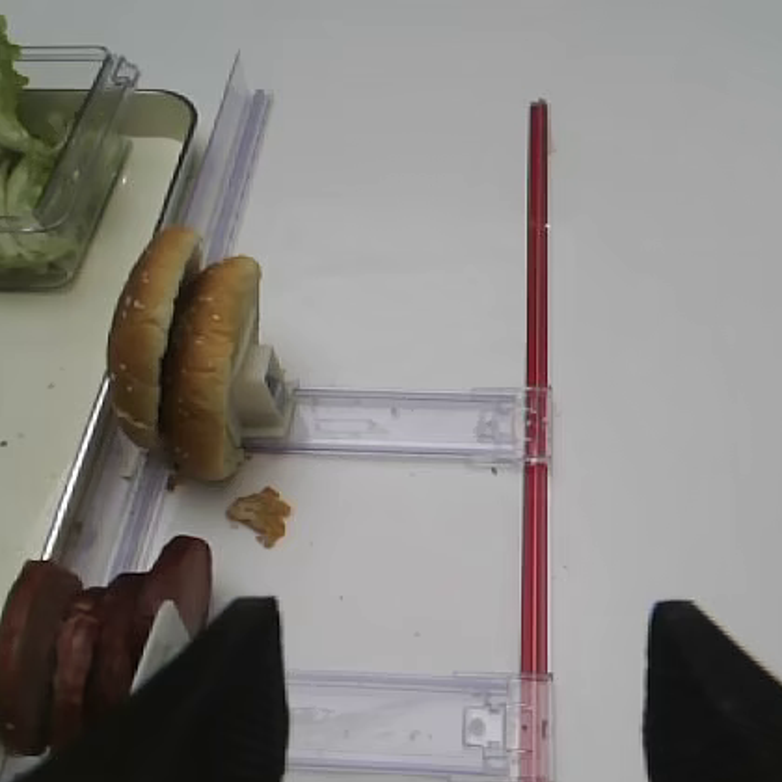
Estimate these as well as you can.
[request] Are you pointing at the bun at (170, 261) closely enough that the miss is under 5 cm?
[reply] no
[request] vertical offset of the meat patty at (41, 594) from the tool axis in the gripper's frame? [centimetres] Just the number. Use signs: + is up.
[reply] -8.3
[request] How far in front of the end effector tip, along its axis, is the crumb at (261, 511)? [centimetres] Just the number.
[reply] 23.8
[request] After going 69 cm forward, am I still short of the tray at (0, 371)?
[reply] no
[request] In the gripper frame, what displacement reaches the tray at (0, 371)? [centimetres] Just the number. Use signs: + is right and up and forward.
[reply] [-21.2, -6.1, 30.2]
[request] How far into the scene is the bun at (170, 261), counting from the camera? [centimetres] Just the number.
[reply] 33.0
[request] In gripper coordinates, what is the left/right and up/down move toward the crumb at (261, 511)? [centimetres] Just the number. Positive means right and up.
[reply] [-8.3, -10.0]
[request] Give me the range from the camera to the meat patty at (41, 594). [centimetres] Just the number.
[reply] 28.7
